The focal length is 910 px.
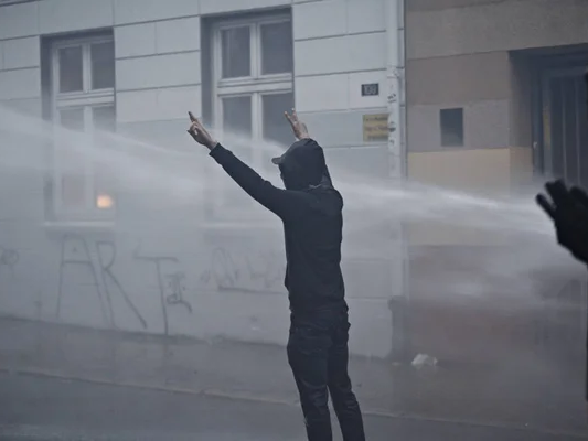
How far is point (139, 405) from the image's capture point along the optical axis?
7.07m

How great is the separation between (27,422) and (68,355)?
266 cm

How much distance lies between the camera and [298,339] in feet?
15.8

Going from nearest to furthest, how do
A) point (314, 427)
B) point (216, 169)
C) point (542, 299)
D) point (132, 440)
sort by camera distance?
point (314, 427) → point (132, 440) → point (542, 299) → point (216, 169)

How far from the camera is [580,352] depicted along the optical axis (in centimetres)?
778

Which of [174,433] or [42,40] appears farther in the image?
[42,40]

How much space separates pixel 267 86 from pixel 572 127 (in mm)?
3073

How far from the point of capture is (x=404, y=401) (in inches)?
277

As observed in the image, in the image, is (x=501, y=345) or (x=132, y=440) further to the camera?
(x=501, y=345)

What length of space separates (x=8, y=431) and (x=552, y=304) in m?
4.54

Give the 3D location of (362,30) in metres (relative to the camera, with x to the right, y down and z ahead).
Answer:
(0.64, -1.78, 8.54)

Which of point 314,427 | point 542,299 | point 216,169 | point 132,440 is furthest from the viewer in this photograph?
point 216,169

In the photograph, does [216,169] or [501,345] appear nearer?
[501,345]

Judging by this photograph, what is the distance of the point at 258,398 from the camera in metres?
7.25

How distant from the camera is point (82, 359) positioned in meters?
8.90

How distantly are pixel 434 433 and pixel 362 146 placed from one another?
3.25 metres

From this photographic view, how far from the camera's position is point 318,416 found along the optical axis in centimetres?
477

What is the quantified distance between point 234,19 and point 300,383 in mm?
5530

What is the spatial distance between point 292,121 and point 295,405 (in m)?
2.60

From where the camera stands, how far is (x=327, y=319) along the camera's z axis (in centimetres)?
485

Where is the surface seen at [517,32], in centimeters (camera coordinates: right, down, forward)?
(193, -162, 783)

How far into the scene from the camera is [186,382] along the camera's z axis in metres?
7.88

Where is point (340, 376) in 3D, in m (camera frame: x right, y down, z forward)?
(0.25, 0.86, 5.01)
